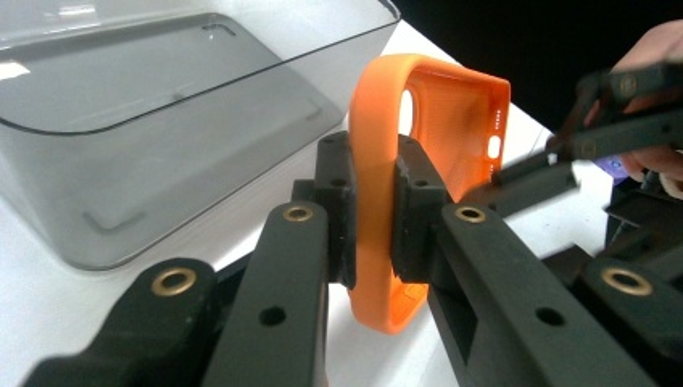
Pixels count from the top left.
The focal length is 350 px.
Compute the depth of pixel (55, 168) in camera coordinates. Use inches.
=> ~4.1in.
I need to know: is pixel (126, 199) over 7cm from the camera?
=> Yes.
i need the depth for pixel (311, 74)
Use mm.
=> ~182mm.
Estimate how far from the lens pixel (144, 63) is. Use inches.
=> ~10.0in.
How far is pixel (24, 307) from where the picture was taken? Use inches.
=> ~5.9in.
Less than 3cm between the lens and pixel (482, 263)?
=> No.
